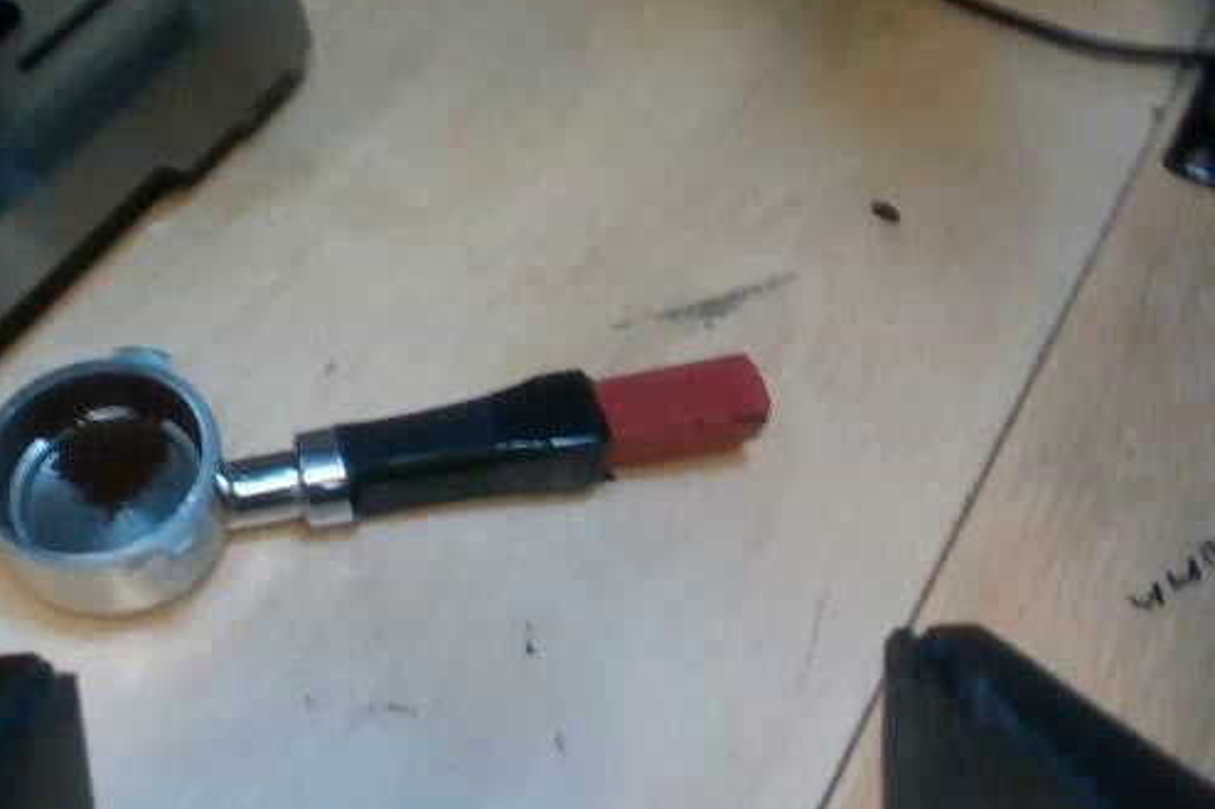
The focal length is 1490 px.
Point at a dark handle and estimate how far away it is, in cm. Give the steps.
Location: (534, 438)
Edges: (351, 481), (603, 423)
Size in the image = √((603 − 351)² + (481 − 423)²) = 259 px
Actual size ≈ 6.9 cm
Depth = focal length × actual size ÷ size in the image = 1490 × 6.9 ÷ 259 = 39.7 cm
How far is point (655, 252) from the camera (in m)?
0.471
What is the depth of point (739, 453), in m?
0.426
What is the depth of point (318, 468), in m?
0.388
